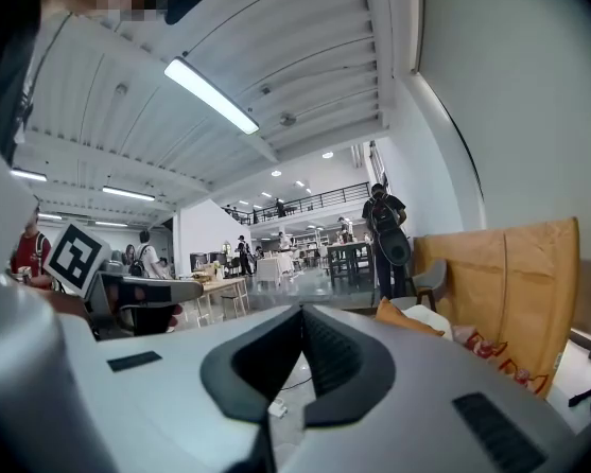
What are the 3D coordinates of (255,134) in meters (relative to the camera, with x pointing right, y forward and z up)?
(-0.610, 2.088, 1.512)

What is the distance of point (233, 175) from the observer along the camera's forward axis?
310.0cm

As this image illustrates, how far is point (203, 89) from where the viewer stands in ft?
3.230

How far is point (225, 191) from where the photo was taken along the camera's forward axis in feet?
11.191

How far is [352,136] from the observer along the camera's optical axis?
7.021 ft

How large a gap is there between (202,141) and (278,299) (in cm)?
291.4

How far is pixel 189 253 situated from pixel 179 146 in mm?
3096

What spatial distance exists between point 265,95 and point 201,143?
1.281 metres

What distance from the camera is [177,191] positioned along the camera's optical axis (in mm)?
3424

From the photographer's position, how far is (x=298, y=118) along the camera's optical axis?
191.5 centimetres

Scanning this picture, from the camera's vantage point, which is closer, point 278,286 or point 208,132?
point 208,132

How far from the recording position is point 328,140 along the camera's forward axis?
2.296 metres

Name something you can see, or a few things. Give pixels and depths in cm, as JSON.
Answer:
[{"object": "pillow", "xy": [400, 317], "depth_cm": 80.3}]

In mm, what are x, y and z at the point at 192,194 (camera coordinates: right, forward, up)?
(-2688, 3707, 1062)

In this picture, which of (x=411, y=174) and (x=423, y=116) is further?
(x=411, y=174)

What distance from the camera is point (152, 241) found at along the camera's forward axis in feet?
14.154

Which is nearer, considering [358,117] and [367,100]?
[367,100]

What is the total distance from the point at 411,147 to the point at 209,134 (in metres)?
2.650
